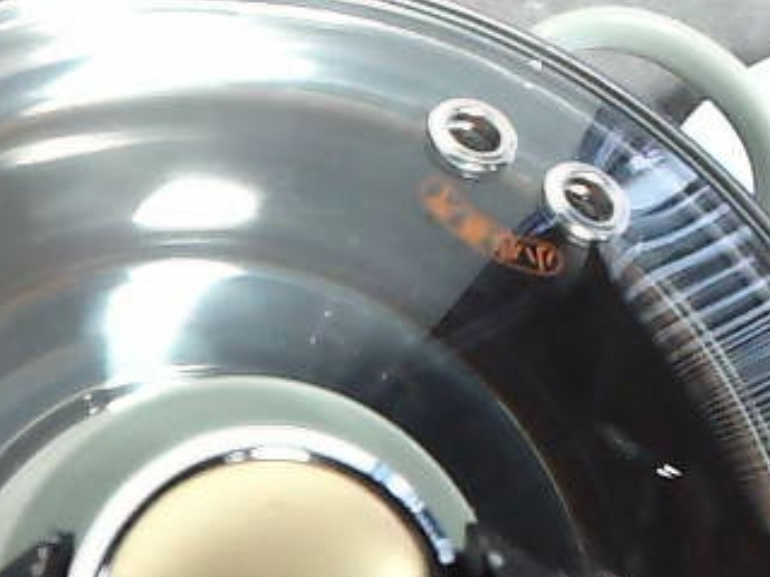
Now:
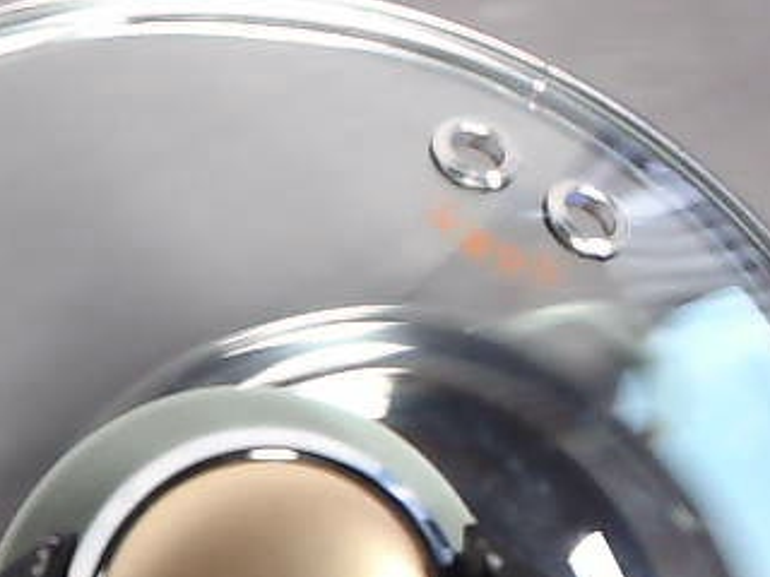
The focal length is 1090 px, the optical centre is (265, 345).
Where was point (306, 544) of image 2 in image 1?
moved
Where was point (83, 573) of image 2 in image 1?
moved
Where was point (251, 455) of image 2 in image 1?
moved
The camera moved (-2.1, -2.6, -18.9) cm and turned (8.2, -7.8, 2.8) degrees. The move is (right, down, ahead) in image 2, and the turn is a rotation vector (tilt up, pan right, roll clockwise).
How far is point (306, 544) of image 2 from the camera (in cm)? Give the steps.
Match in image 1: it moved, so can't triangulate
Depth: about 11.1 cm
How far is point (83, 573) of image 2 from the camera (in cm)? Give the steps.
Match in image 1: it moved, so can't triangulate
Depth: about 11.6 cm
